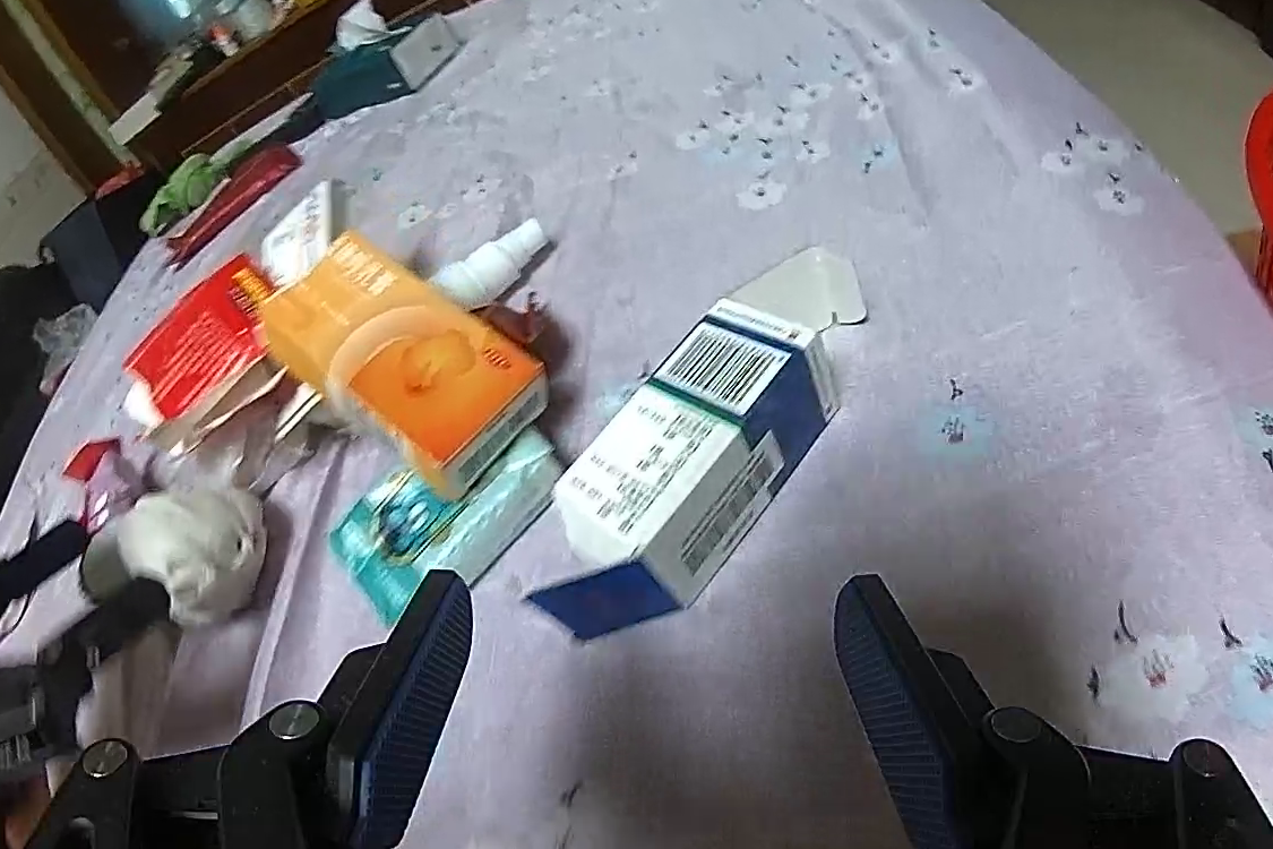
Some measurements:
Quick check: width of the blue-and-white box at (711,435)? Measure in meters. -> roughly 0.046 m
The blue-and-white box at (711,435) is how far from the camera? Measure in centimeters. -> Its depth is about 17.1 cm.
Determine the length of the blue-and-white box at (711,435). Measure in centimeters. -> I'd guess 9.9 cm.
